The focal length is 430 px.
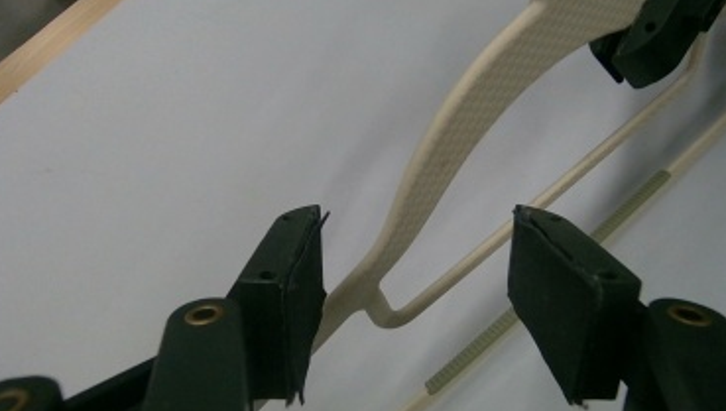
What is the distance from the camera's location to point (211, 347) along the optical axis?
0.062m

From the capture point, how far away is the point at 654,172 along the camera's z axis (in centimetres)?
21.7

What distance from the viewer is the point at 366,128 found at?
26.6 centimetres

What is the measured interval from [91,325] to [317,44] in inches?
9.17

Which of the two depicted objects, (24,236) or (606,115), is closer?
(606,115)

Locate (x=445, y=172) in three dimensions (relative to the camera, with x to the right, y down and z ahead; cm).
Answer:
(1.8, -0.7, 9.3)

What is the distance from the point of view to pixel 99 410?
6.2 cm

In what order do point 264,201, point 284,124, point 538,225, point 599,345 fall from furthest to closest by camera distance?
point 284,124 > point 264,201 > point 538,225 > point 599,345

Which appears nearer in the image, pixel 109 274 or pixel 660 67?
pixel 660 67

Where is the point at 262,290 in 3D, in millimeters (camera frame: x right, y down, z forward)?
(-17, 14, 73)

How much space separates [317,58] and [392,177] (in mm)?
123

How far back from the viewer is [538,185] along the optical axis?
225 millimetres

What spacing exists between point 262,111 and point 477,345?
20.1 cm

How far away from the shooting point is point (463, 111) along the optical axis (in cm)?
8.6

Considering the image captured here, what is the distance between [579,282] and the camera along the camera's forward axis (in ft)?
0.236

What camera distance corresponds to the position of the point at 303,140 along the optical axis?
269 mm

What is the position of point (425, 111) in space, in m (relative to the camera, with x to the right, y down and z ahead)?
(0.039, -0.059, 0.266)

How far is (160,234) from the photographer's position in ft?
0.812

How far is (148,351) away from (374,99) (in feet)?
0.635

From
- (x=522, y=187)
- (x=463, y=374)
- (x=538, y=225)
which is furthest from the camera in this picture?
(x=522, y=187)

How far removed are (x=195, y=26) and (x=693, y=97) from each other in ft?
1.174

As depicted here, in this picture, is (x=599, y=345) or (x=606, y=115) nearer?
(x=599, y=345)

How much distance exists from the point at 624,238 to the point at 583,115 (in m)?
0.081
